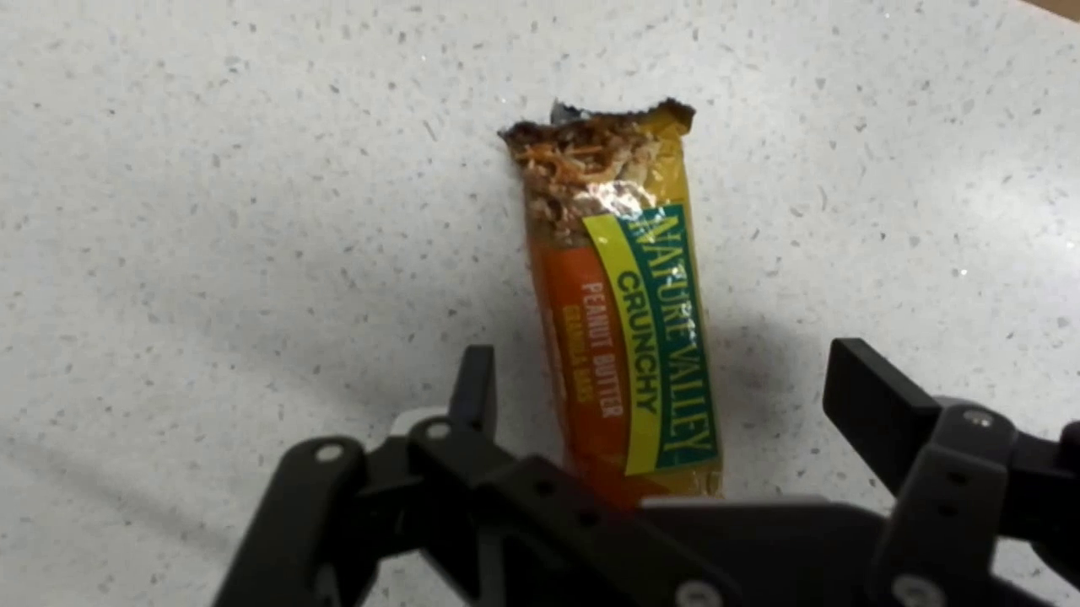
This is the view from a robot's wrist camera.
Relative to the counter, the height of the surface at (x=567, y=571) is 10 centimeters.
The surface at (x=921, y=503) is 9 centimeters above the counter.
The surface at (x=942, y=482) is 9 centimeters above the counter.
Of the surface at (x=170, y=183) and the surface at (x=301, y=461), the surface at (x=301, y=461) is higher.
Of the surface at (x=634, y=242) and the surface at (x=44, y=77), the surface at (x=44, y=77) is lower.
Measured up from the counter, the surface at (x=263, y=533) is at 10 centimeters.
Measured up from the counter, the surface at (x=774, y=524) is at 9 centimeters.
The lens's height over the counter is 18 centimeters.
